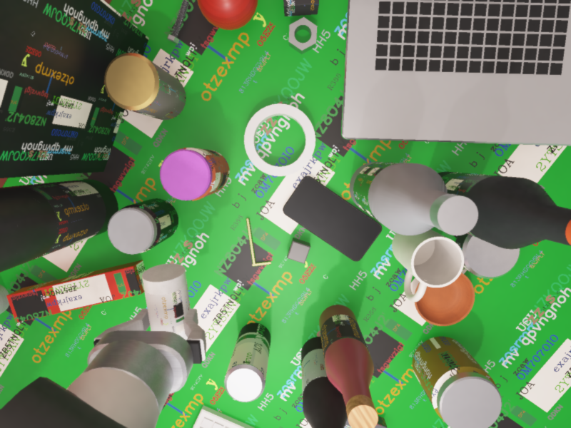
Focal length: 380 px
estimated depth of the hex key located at 252,247 (inches) = 23.5
farther from camera (the bolt located at 178,23 vs the jar located at 194,173) = bolt
the spot at 337,314 observed depth (inches) = 22.5
the spot at 350,255 distance from viewpoint (inches) = 23.3
dist the hex key located at 252,247 to the jar located at 194,173 (inches) = 7.1
farther of the can located at 143,87 and the spot at 544,59 = spot at 544,59
